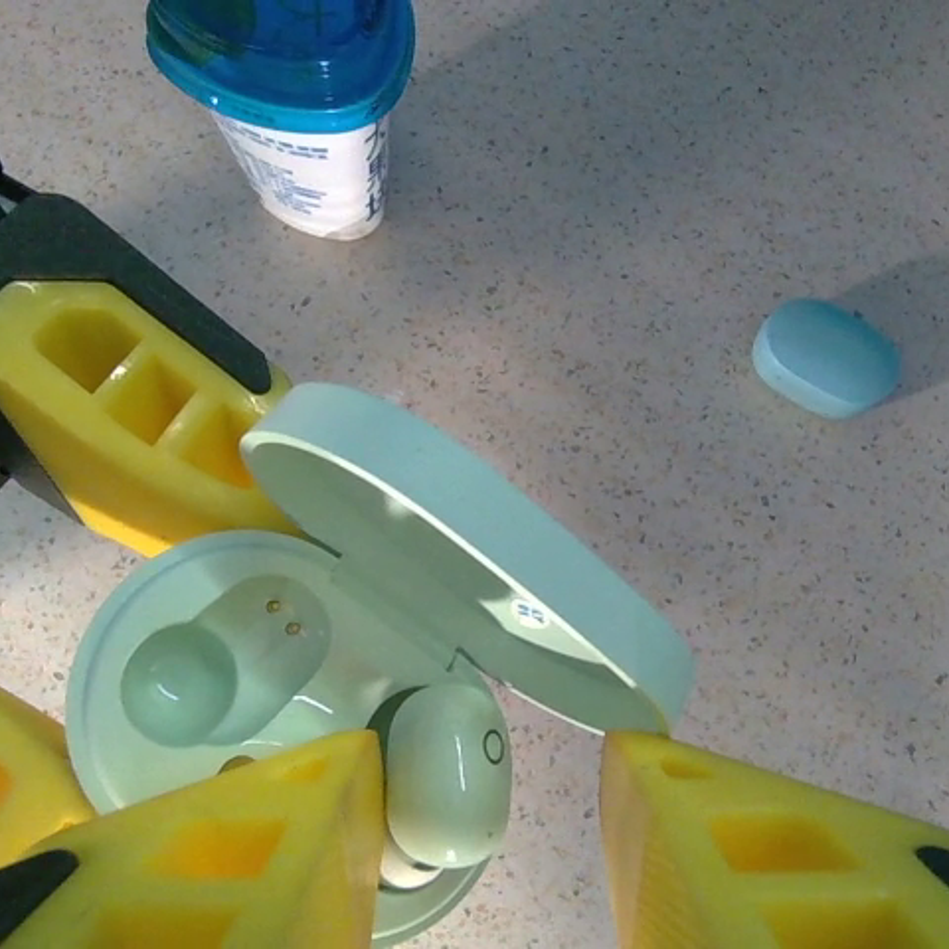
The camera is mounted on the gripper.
The blue-lidded cup, compared to the pale blue oval case near [819, 354], appears on the left side in the image.
The correct sideways move for the gripper to avoid the printed white cylinder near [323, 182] is to the right.
from the camera's view, the earbud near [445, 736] is, relative to the blue-lidded cup, on the right.
